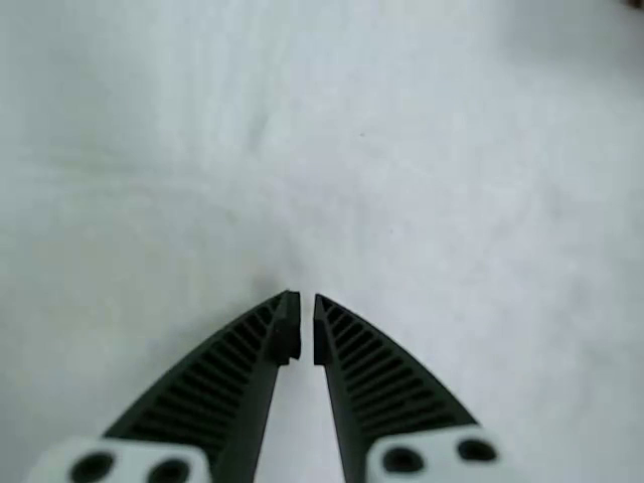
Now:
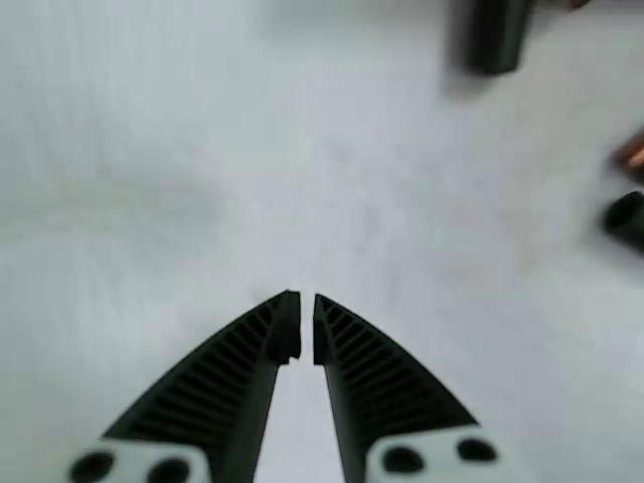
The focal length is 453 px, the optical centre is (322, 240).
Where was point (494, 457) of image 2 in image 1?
on the gripper
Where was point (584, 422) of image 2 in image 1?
out of view
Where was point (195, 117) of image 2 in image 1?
[390, 104]
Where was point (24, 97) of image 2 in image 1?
[184, 18]
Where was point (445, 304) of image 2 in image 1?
[640, 438]
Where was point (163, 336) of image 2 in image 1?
hidden
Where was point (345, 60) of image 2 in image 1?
[602, 90]
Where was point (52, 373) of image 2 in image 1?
[77, 379]
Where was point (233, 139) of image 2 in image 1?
[429, 144]
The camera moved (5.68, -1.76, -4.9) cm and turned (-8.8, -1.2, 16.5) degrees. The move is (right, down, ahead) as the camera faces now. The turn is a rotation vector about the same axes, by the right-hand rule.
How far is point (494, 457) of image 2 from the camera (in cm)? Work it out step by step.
Same point in image 1: it moves with the camera, so can't triangulate
Depth ≈ 7.5 cm
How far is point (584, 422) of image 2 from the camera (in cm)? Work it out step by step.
Same point in image 1: out of view, so can't triangulate
Depth ≈ 19.2 cm
